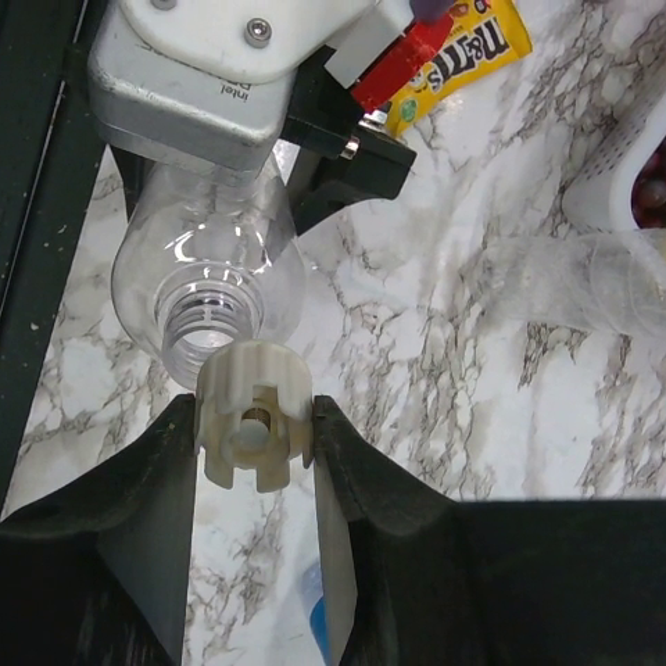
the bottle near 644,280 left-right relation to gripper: right
